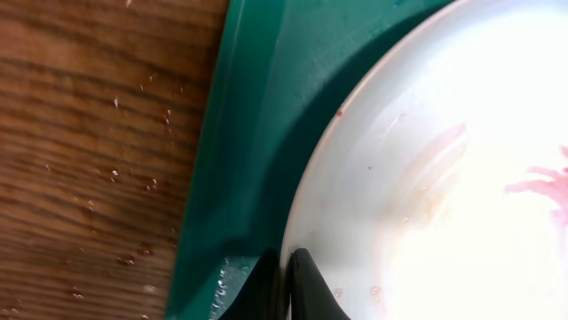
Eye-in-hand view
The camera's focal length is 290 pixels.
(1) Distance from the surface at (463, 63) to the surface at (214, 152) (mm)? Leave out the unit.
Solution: 90
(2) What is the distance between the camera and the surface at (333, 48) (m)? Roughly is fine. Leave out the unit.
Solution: 0.09
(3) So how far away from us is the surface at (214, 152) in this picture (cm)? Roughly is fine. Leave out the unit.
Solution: 10
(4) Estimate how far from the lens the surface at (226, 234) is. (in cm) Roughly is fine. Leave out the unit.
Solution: 10
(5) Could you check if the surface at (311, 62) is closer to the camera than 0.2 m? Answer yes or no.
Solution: yes
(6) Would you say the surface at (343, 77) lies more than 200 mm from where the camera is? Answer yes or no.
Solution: no
